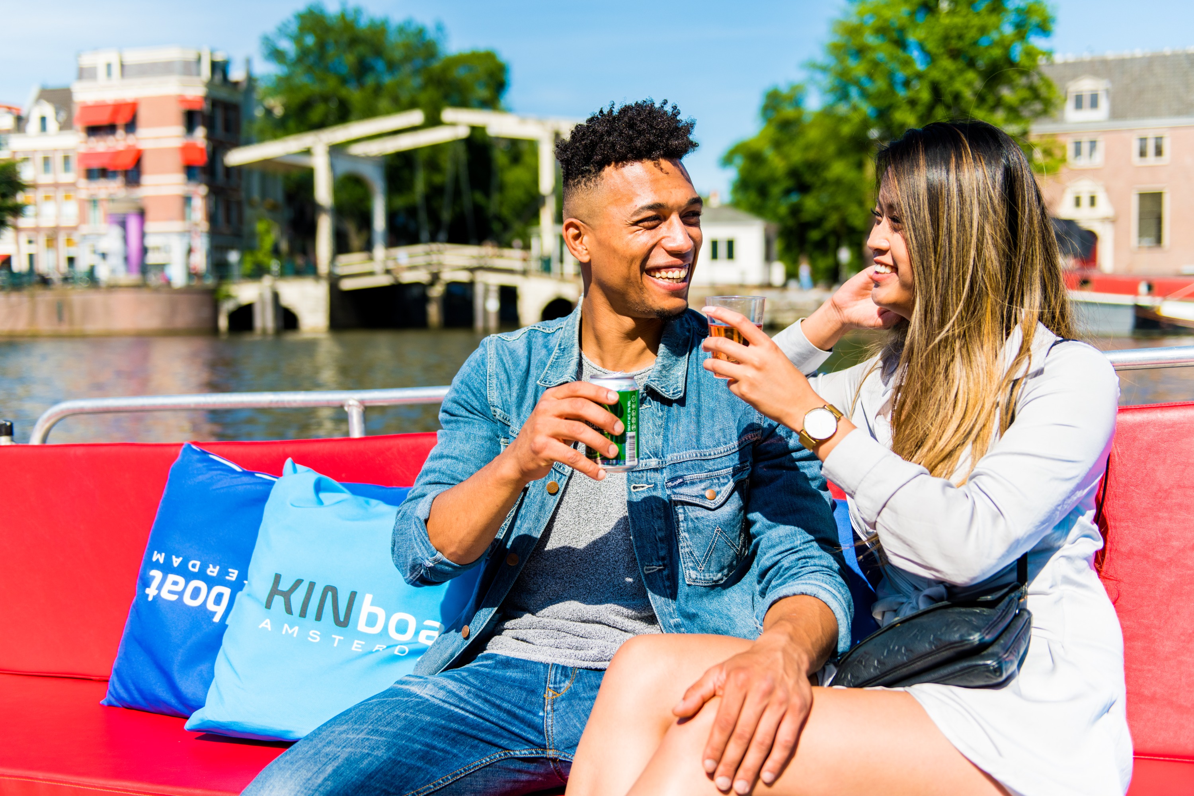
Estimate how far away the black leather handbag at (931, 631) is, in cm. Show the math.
Endpoints: (831, 685), (1026, 585)
Actual size ≈ 33.4 cm
Size in pixels = √((1026 - 831)² + (685 - 585)²) = 219 px
Focal length ≈ 1020 px
Depth = focal length × actual size / size in pixels = 1020 × 33.4 / 219 = 155.6 cm
